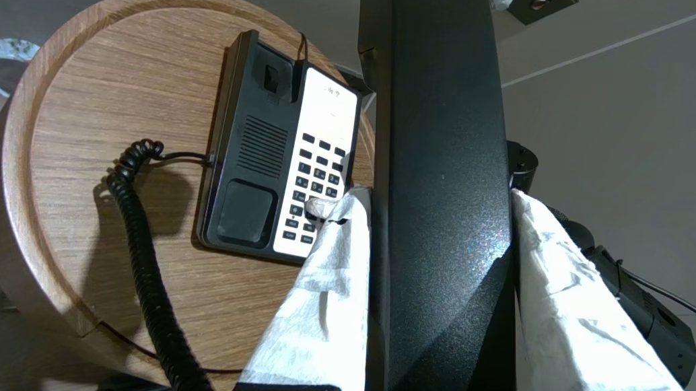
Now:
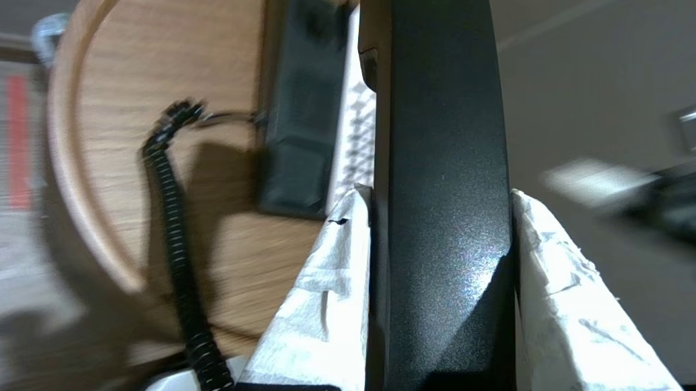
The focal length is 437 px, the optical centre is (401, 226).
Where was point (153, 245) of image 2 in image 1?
[93, 273]
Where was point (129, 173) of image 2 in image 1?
[75, 202]
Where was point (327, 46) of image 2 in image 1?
[282, 96]
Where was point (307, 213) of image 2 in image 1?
[250, 250]
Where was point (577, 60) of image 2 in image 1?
[512, 125]
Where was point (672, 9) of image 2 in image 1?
[591, 88]
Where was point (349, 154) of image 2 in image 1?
[297, 196]
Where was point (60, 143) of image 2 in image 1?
[10, 169]
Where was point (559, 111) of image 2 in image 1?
hidden
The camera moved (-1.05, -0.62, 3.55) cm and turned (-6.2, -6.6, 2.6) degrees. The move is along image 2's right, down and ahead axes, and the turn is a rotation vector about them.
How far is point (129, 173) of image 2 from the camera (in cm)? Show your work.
Same point in image 1: (75, 202)
Lens distortion: small
Without the rotation = (75, 202) rotated by (6.2, 6.6, -2.6) degrees = (143, 170)
Parallax in x = 143 − 129 = 14 px
Pixels from centre = 143 − 401 = -258 px
Depth = (focal length × move right − pixels from centre × move ahead) / parallax = (437 × (-1.05) − (-258) × 3.55) / 14 = (-458.85 − (-915.9)) / 14 = 457.05 / 14 = 32.6 cm
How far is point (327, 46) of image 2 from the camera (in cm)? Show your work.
Same point in image 1: (282, 96)
Lens distortion: small
Without the rotation = (282, 96) rotated by (6.2, 6.6, -2.6) degrees = (324, 51)
Parallax in y = 51 − 46 = 5 px, too small to triangulate
Depth by eye ≈ 40.9 cm
